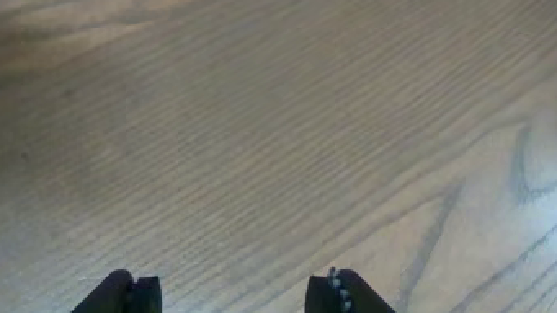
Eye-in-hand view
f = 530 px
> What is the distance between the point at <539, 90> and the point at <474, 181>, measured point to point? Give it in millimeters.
105 millimetres
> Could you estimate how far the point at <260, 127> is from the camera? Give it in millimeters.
305 millimetres
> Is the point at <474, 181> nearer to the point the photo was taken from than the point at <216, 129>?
No
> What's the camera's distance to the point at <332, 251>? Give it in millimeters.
309 millimetres
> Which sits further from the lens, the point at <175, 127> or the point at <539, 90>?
The point at <539, 90>
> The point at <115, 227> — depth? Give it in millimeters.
260 millimetres
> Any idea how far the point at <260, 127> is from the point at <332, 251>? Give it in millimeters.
81 millimetres
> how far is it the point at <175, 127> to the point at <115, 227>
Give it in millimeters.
61 millimetres
